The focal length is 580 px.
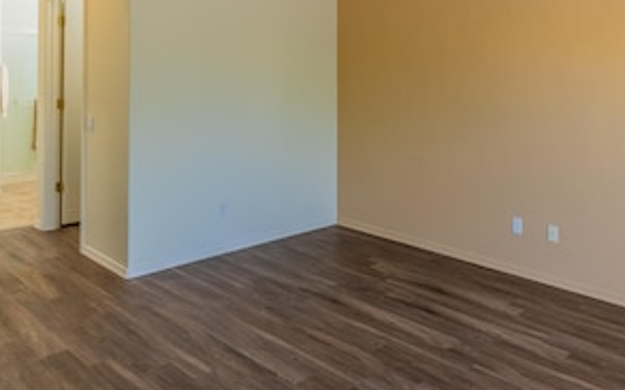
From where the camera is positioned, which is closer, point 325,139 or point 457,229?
point 457,229

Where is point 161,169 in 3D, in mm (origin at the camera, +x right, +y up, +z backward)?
(-1113, 213, -4493)

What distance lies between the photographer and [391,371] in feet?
10.2

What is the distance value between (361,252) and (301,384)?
208 centimetres

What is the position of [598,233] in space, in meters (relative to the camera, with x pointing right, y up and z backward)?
(1.96, -0.26, -3.87)

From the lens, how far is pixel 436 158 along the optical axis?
4.82 meters

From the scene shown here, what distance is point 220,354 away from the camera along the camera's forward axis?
3.33m

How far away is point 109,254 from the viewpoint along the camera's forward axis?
4749 mm

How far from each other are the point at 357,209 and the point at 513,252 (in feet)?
5.48

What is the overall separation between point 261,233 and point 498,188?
2.08m

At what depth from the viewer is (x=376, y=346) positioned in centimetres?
337

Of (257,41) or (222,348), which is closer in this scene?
(222,348)

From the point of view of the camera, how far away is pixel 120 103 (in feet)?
14.5

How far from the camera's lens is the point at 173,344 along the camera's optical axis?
11.4 ft

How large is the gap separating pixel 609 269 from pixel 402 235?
71.6 inches

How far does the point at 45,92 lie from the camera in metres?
5.60

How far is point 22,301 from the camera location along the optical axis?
4.09 m

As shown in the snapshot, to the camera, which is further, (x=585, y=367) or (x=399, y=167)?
(x=399, y=167)

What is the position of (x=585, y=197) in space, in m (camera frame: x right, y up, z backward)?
(1.90, -0.01, -3.90)

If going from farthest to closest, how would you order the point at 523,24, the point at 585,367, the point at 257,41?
the point at 257,41
the point at 523,24
the point at 585,367

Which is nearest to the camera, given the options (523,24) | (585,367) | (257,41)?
(585,367)

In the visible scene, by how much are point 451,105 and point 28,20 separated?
604 cm

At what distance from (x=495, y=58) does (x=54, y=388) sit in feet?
11.5
